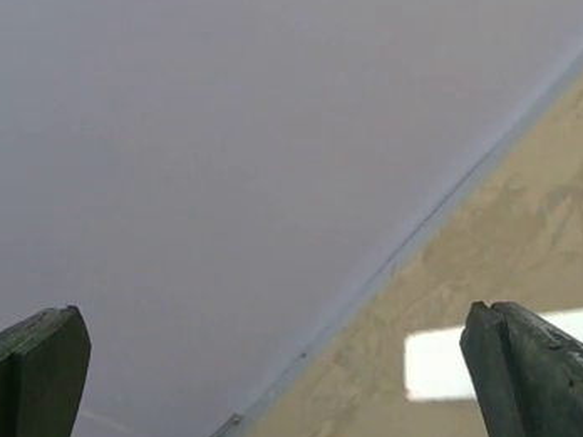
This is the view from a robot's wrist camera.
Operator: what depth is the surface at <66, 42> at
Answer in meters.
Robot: Approximately 0.523 m.
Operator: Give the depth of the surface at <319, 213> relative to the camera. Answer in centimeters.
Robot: About 67.0 cm from the camera.
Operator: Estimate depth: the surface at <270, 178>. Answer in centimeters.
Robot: I'd estimate 63.3 cm.
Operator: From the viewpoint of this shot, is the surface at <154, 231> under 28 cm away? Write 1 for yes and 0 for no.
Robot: 0
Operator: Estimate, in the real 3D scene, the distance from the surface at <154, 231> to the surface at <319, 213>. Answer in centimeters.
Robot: Best guess: 15.2 cm.
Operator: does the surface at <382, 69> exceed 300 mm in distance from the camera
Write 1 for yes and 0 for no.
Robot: 1
